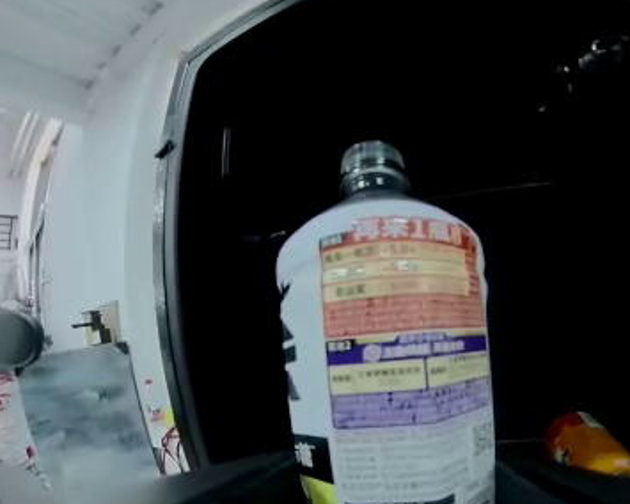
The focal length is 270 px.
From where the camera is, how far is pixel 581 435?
11.8 cm

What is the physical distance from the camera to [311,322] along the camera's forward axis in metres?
0.073

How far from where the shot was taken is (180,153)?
210 mm

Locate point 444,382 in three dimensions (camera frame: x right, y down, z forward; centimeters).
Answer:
(3.1, 3.2, 5.6)

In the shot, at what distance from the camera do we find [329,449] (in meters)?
0.059

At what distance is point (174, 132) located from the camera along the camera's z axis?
22.0cm

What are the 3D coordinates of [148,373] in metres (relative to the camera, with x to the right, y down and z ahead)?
(-0.863, 0.542, 1.220)

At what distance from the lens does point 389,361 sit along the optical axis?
0.193 ft

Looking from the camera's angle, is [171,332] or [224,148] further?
[224,148]

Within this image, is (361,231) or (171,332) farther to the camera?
(171,332)

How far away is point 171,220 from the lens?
0.198 meters

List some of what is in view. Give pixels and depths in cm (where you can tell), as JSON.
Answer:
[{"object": "dark open fridge", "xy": [623, 231]}, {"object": "orange bottle", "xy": [595, 444], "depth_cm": 9.9}]

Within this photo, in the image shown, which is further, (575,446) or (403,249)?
(575,446)

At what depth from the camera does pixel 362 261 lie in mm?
68

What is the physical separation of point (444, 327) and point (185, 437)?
20.7 centimetres

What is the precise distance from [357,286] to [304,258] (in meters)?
0.020
